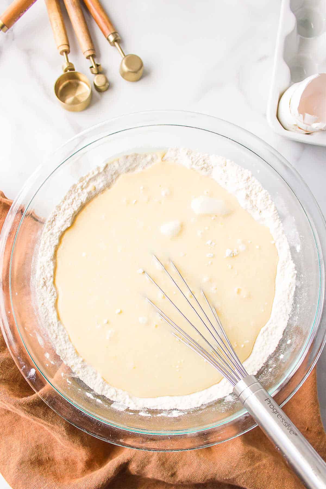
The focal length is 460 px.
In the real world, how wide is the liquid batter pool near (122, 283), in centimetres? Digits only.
18.9
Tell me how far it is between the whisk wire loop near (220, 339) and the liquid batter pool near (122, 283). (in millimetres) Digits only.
95
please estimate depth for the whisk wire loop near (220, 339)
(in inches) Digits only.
15.4
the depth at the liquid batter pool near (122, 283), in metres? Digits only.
0.393
